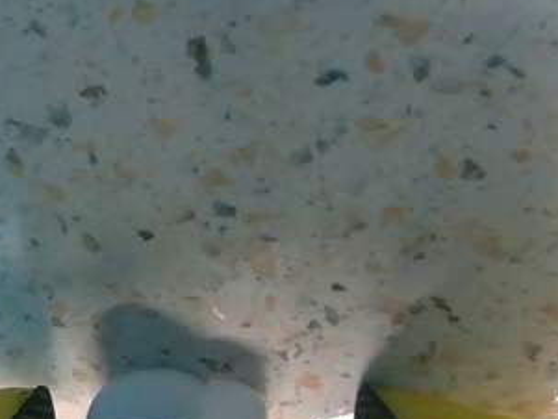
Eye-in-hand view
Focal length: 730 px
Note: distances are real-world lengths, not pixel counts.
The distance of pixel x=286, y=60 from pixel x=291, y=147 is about 0.010 metres.
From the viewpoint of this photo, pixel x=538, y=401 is 0.091 metres away.
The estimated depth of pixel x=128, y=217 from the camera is 0.081 metres.
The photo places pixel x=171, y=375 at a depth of 0.089 metres.
